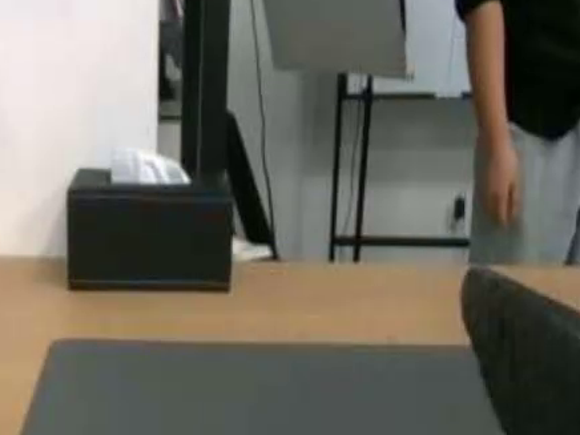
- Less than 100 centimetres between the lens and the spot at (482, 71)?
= no
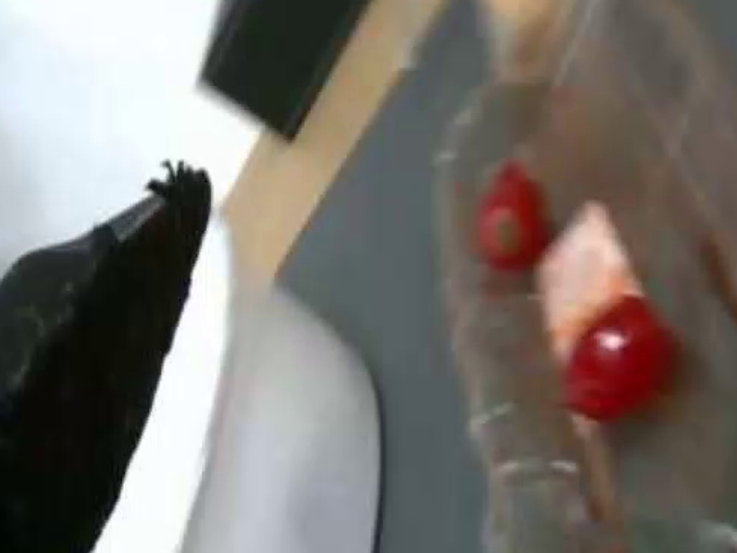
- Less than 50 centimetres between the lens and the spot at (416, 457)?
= yes
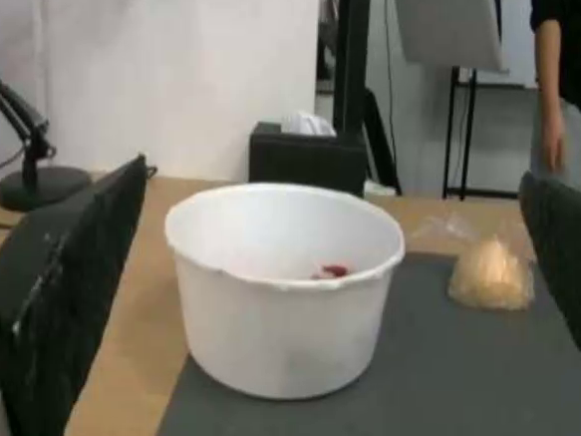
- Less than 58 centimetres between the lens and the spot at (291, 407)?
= yes
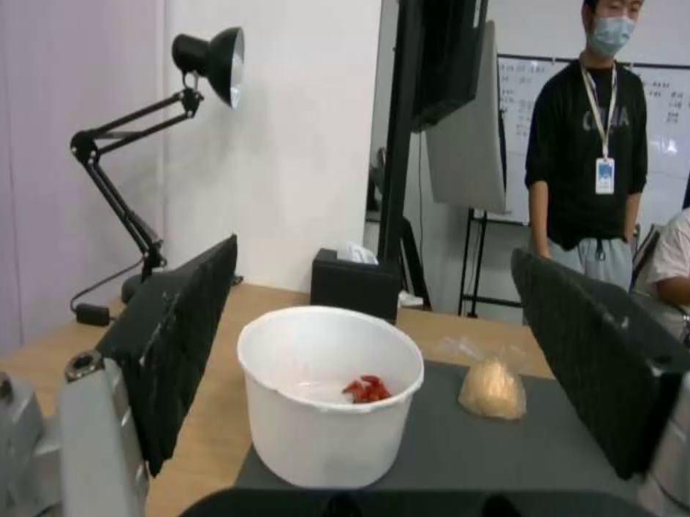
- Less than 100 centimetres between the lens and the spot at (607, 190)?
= no
